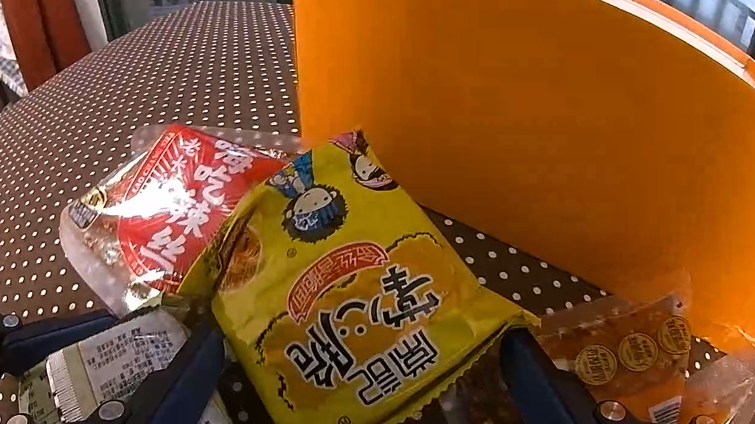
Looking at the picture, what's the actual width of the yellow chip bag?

A grasp on the yellow chip bag requires a jaw opening of about 6.3 centimetres.

